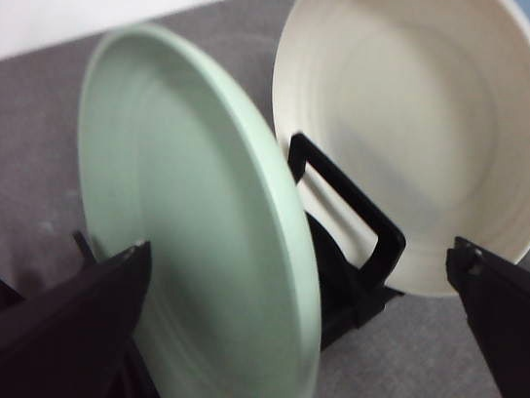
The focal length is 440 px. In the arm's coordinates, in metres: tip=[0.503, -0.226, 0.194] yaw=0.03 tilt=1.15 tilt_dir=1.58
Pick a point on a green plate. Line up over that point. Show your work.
Green plate: at (193, 221)
Spot straight below the gripper: (301, 260)
Offset right in the image: about -0.049 m
Offset up in the image: about 0.054 m
Image right, in the arm's axes = (cos(yaw), sin(yaw)) = (cos(0.03), sin(0.03)) = (1.000, 0.030)
Image up, in the arm's axes = (-sin(yaw), cos(yaw)) = (-0.030, 1.000)
Move = offset right * image right + offset up * image up = -0.049 * (1.000, 0.030) + 0.054 * (-0.030, 1.000) = (-0.051, 0.053) m
Target = tip + move = (0.503, -0.226) + (-0.051, 0.053) = (0.452, -0.173) m
Distance to move = sqrt((-0.051)^2 + 0.053^2) = 0.074 m
Lined up before moving (within 0.02 m)? 0.074 >= 0.02, so no
